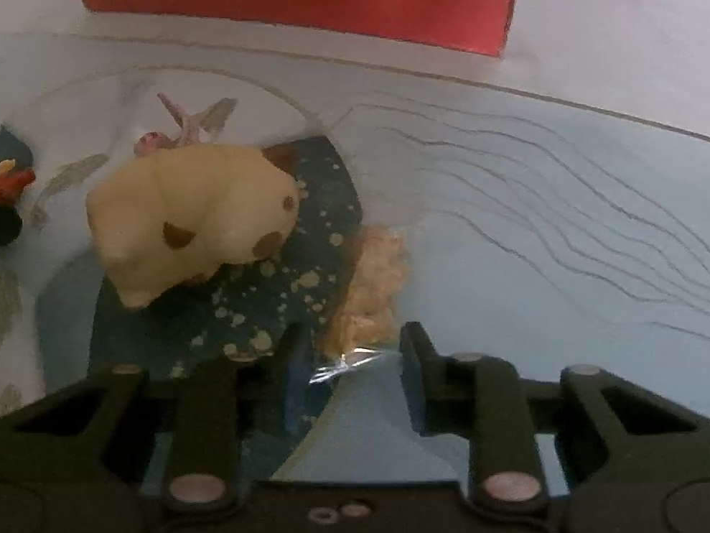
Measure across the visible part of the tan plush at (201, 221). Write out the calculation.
True size ≈ 4.3 cm
Edges: (173, 149), (219, 265)
Apparent size = √((219 - 173)² + (265 - 149)²) = 125 px
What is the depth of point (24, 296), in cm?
19.2
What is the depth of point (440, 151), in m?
0.233
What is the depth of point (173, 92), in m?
0.265
